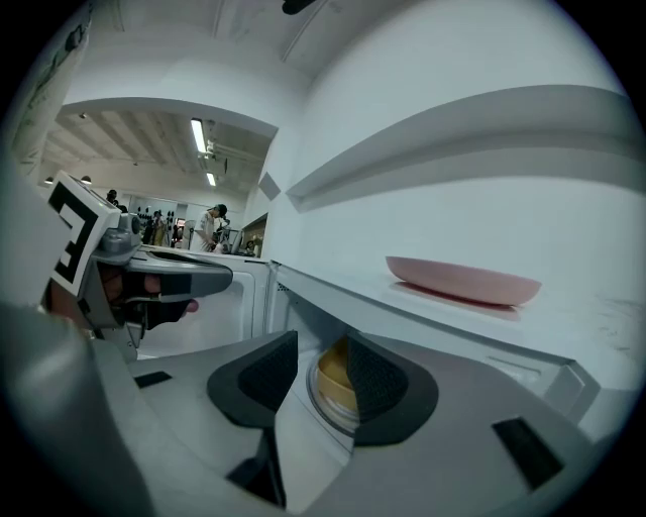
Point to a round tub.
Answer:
(334, 380)

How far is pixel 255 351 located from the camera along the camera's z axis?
71 millimetres

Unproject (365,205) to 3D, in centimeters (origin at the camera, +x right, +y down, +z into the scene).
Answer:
(20.3, -23.2, 66.7)

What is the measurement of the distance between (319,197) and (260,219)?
1.815 metres

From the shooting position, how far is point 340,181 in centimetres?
83.7

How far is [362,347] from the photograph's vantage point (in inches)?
3.35

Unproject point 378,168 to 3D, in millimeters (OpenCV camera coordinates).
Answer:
(256, -399, 613)

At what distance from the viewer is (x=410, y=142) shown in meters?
0.426

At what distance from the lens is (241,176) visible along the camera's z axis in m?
4.119

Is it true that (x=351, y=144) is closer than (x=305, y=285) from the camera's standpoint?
No

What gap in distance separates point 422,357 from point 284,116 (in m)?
1.870

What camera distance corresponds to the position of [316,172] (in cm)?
80.8

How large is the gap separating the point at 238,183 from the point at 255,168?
124.4 centimetres

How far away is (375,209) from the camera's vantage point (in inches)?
24.28

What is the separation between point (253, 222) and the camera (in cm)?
293.5

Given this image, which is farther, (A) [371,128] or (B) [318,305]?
(A) [371,128]

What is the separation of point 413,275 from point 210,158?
453.2 centimetres

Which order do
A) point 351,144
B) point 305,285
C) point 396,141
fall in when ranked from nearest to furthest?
point 305,285
point 396,141
point 351,144
